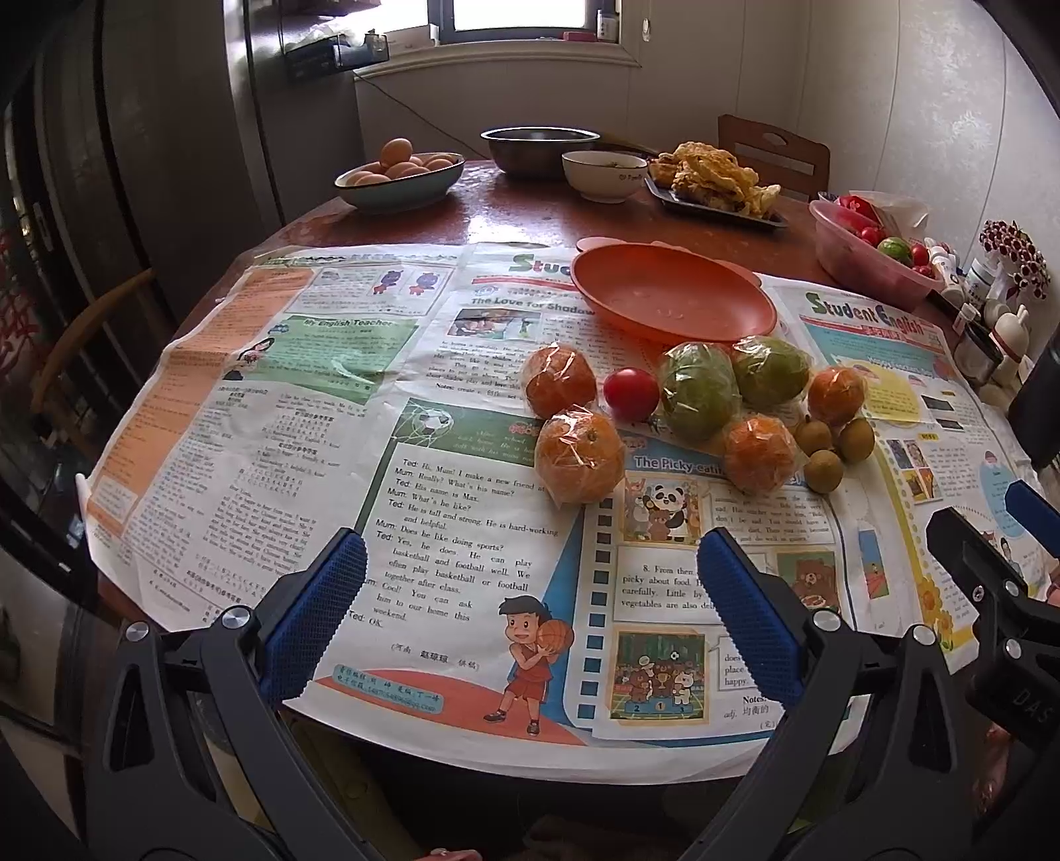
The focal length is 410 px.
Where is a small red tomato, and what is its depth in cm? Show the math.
Pixel: (631, 395)
Edges: (603, 395), (660, 395)
Span in the image = 660 - 603 = 57 px
True span: about 3.0 cm
Depth = focal length * true span / span in the image = 410 * 3.0 / 57 = 21.6 cm
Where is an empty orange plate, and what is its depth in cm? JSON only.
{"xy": [668, 295], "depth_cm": 30.5}
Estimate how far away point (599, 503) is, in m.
0.19
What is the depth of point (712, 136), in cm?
104.3
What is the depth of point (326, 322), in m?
0.29
